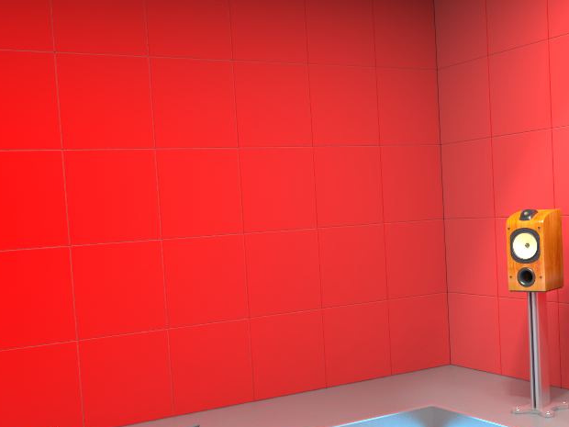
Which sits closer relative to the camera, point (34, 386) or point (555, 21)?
point (34, 386)

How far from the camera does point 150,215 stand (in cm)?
453

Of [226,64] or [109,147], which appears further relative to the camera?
[226,64]

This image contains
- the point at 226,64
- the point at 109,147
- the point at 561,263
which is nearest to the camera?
the point at 561,263

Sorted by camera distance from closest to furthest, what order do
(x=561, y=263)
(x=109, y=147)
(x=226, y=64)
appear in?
(x=561, y=263), (x=109, y=147), (x=226, y=64)

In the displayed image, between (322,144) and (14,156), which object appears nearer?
(14,156)

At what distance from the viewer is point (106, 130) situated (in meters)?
4.43

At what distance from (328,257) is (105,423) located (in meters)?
1.65

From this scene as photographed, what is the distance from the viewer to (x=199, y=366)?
4635mm

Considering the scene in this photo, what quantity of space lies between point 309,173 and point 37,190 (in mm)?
1613

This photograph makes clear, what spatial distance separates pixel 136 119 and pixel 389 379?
2.25m

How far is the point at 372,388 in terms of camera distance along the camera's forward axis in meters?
4.91

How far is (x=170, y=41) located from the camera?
4.61 meters

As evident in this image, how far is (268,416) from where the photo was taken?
14.5 feet

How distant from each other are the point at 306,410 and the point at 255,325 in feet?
1.99

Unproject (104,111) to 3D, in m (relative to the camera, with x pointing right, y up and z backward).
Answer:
(-0.96, 0.54, -4.42)

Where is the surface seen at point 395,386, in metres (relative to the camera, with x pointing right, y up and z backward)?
(0.68, -1.07, -4.95)

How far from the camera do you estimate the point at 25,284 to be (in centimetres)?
421

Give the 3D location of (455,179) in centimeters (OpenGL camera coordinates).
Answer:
(113, 22, -536)

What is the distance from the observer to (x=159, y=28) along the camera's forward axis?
458 cm

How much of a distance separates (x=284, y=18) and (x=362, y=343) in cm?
206

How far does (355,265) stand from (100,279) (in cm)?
162

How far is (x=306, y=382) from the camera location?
4960mm
